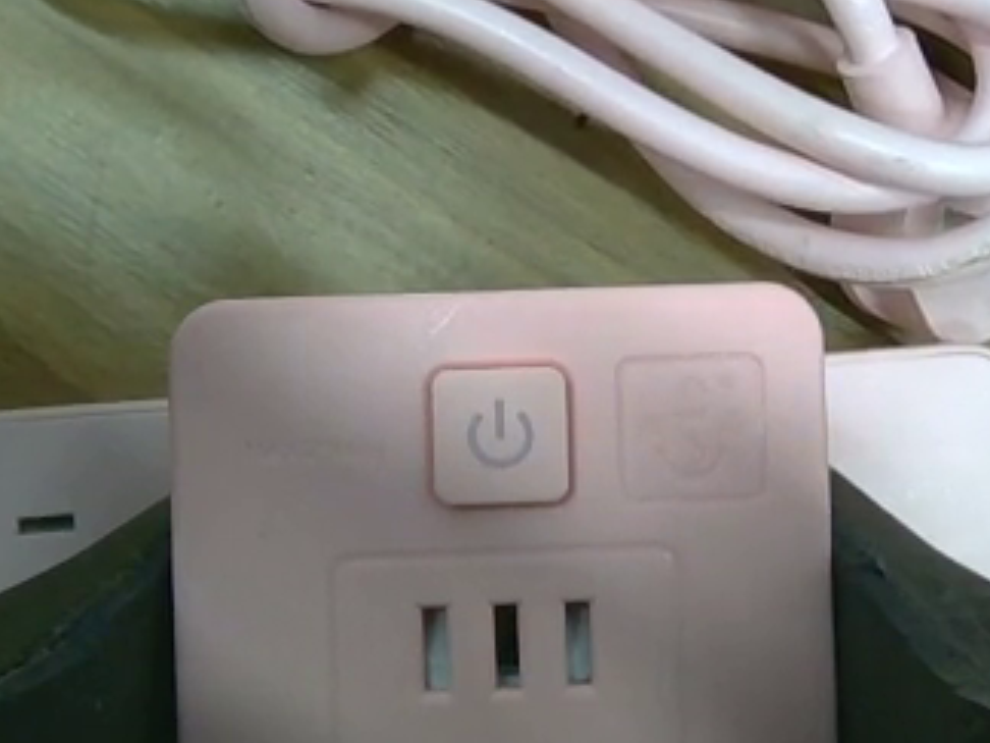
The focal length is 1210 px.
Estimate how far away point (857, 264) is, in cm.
17.5
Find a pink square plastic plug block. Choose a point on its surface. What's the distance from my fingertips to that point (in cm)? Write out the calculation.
Where the fingertips would meet: at (513, 483), depth ~ 14.9 cm
Pink square plastic plug block: at (505, 502), depth ~ 10.2 cm
Ahead = object depth - fingertip depth = 10.2 - 14.9 = -4.7 cm
Right of the fingertips ~ 0.1 cm
Down from the fingertips ~ -0.4 cm
Straight-line distance = sqrt(ahead**2 + right**2 + down**2) = sqrt((-4.7)**2 + 0.1**2 + (-0.4)**2) = 4.7 cm
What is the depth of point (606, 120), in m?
0.168
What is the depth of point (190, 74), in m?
0.173
